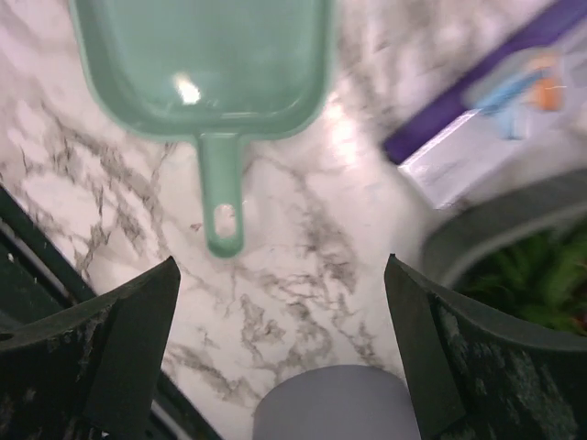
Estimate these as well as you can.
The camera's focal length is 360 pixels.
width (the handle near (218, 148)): 1.2 inches
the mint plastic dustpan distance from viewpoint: 8.9 inches
